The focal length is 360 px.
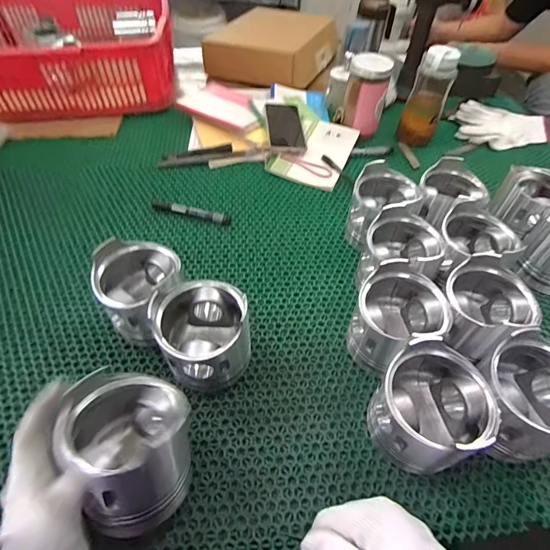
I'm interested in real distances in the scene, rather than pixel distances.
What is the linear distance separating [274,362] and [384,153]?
20.69 inches

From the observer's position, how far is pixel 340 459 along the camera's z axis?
0.39 metres

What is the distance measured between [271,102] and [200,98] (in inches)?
6.35

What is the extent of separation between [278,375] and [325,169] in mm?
434

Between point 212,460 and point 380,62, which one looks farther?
point 380,62

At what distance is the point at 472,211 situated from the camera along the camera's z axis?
50.7 cm

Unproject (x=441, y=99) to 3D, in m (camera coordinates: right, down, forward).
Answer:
(0.333, -0.353, 0.715)

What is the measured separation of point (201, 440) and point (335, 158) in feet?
1.86

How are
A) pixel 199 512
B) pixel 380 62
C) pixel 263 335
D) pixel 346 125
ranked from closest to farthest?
1. pixel 199 512
2. pixel 263 335
3. pixel 380 62
4. pixel 346 125

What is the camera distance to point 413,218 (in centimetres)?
47.7

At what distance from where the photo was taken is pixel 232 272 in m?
0.55

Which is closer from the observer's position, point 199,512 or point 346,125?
point 199,512

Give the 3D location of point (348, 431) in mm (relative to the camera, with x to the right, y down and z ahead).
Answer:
(84, 179, 406)

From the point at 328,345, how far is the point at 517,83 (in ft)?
4.23

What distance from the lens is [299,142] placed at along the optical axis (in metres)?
0.74

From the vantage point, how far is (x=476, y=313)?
473 mm

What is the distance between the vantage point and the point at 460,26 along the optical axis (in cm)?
116.4

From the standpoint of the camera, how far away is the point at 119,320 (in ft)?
1.41

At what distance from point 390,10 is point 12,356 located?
1.24 metres

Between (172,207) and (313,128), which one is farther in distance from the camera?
(313,128)

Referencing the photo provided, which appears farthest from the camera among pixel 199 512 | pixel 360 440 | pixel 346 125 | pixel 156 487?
pixel 346 125

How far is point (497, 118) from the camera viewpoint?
0.82 meters

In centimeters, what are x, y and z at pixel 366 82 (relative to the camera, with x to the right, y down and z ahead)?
(18.2, -38.3, 71.0)
